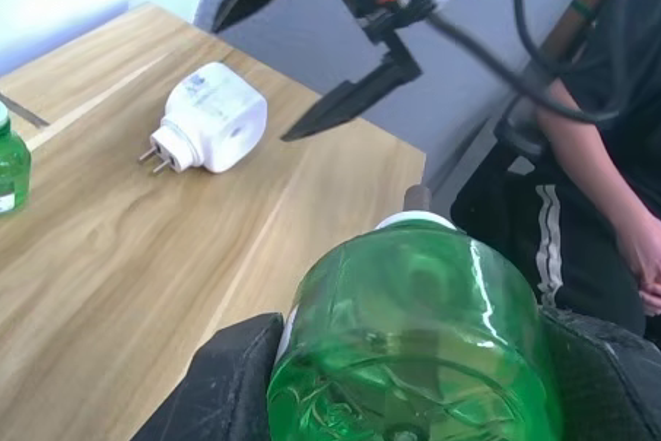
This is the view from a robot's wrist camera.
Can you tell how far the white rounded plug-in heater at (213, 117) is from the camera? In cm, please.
approx. 38.3 centimeters

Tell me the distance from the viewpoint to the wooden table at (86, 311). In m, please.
approx. 0.290 meters

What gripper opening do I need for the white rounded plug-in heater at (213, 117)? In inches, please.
approx. 2.5 inches

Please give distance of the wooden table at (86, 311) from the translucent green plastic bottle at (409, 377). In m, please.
approx. 0.253 meters

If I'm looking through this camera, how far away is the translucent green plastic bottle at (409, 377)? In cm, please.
approx. 8.1 centimeters

